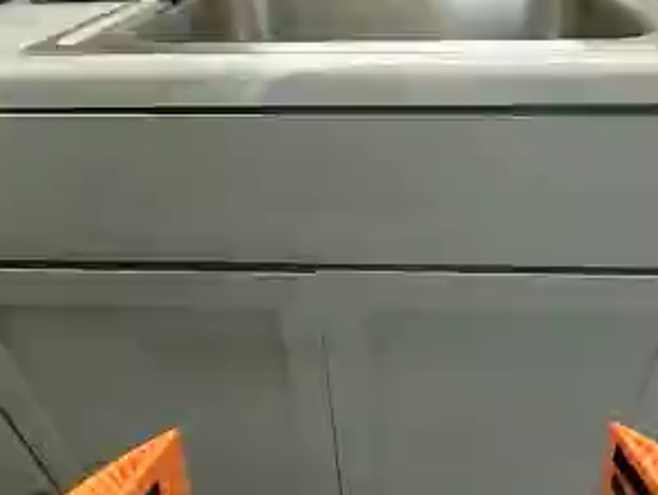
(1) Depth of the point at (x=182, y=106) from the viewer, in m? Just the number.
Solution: 0.50
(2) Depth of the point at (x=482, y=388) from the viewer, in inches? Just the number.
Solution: 25
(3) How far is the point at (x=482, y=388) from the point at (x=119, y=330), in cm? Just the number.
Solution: 44
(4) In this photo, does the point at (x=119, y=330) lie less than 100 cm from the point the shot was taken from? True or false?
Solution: True
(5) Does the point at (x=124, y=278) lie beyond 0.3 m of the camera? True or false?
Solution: True
